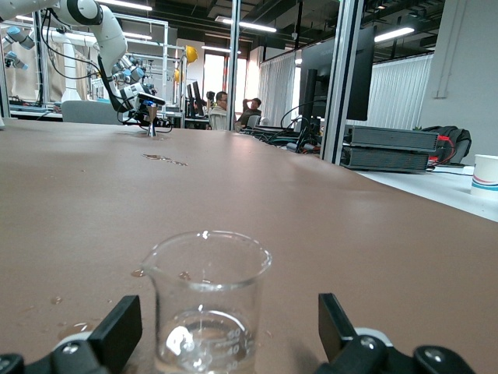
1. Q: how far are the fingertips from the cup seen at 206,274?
65 millimetres
